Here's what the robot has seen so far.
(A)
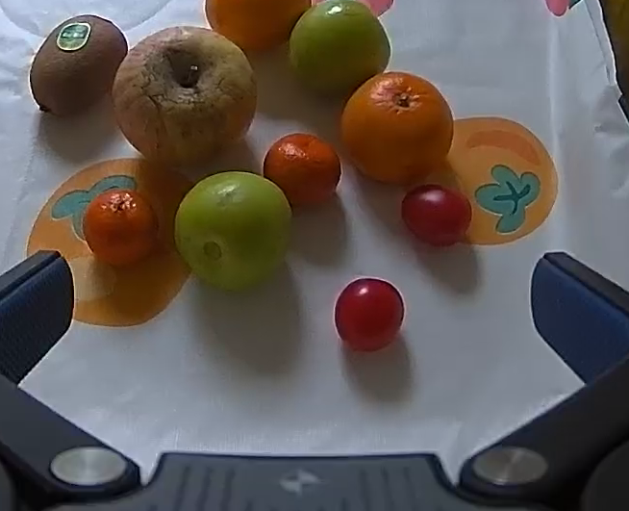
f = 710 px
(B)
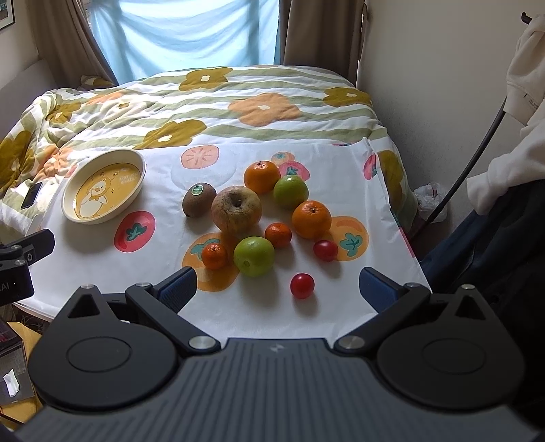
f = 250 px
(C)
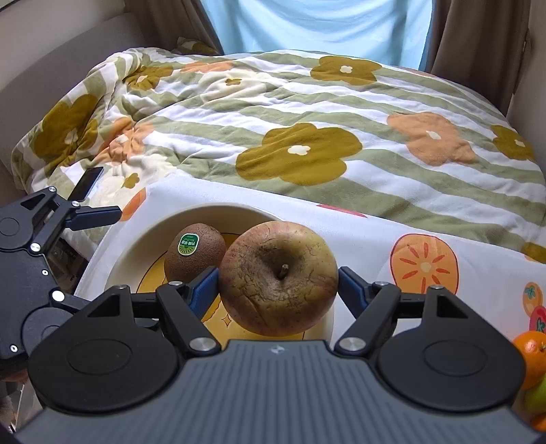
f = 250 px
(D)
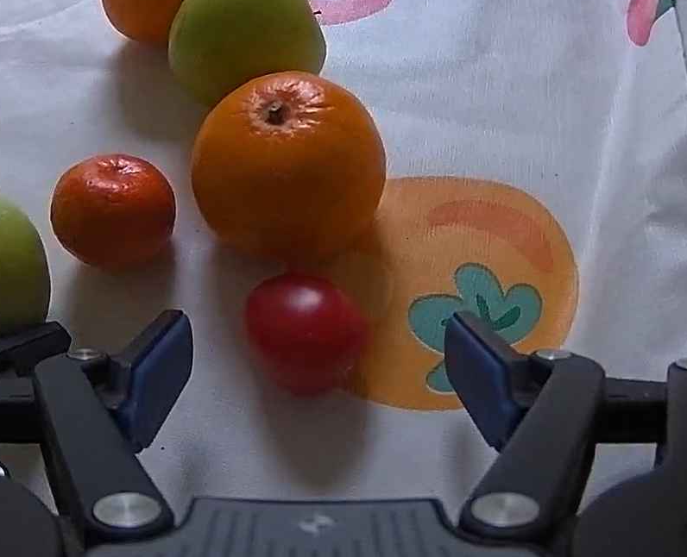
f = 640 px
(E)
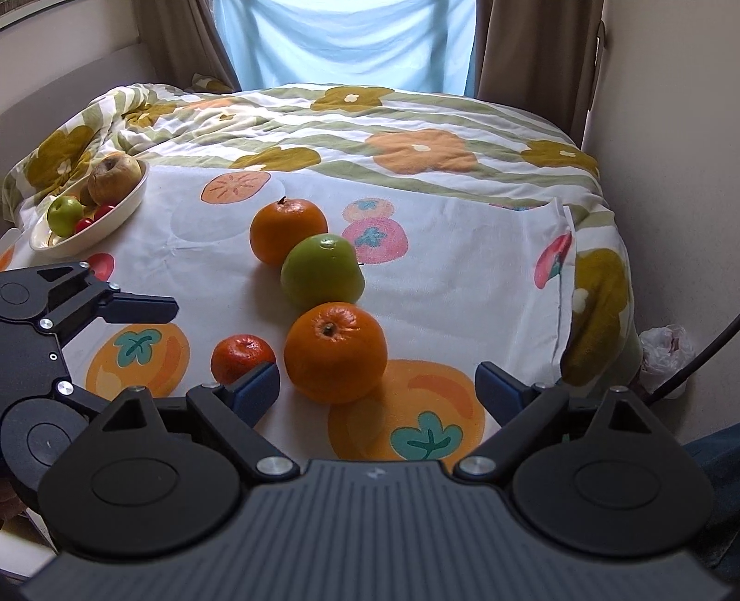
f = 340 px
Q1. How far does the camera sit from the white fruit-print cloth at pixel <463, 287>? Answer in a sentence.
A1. By my estimate, the white fruit-print cloth at pixel <463, 287> is 26.0 centimeters from the camera.

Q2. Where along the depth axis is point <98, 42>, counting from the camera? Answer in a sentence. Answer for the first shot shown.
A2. From where the picture was taken, point <98, 42> is about 37.5 centimeters away.

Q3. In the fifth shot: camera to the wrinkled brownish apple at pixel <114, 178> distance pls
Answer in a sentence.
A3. In camera coordinates, the wrinkled brownish apple at pixel <114, 178> has a depth of 30.6 centimeters.

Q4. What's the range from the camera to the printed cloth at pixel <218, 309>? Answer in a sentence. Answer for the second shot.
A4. The printed cloth at pixel <218, 309> is at a depth of 31.0 centimeters.

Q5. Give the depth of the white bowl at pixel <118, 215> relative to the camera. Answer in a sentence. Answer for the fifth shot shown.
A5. The white bowl at pixel <118, 215> sits 30.4 centimeters from the camera.

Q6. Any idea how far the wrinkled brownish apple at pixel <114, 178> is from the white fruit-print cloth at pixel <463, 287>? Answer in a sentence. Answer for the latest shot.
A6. The vector from the wrinkled brownish apple at pixel <114, 178> to the white fruit-print cloth at pixel <463, 287> has a length of 39.7 centimeters.

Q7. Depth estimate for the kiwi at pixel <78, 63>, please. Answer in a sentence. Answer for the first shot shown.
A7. The kiwi at pixel <78, 63> appears at a camera distance of 36.8 centimeters.

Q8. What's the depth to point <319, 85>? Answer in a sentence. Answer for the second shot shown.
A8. Along the camera's viewing axis, point <319, 85> is 116.8 centimeters out.

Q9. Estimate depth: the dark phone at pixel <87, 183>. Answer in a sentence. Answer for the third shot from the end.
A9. From where the picture was taken, the dark phone at pixel <87, 183> is about 61.6 centimeters away.

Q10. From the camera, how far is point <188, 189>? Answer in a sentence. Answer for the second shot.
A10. Along the camera's viewing axis, point <188, 189> is 40.7 centimeters out.

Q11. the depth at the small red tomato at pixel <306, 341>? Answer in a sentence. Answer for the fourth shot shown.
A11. The small red tomato at pixel <306, 341> lies at roughly 16.5 centimeters from the camera.

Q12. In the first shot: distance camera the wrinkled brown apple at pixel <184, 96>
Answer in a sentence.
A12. Along the camera's viewing axis, the wrinkled brown apple at pixel <184, 96> is 33.5 centimeters out.

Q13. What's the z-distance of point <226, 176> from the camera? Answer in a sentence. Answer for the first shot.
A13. Looking through the camera, point <226, 176> is about 32.9 centimeters away.

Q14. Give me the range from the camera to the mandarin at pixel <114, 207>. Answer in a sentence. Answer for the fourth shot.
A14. In camera coordinates, the mandarin at pixel <114, 207> has a depth of 18.1 centimeters.

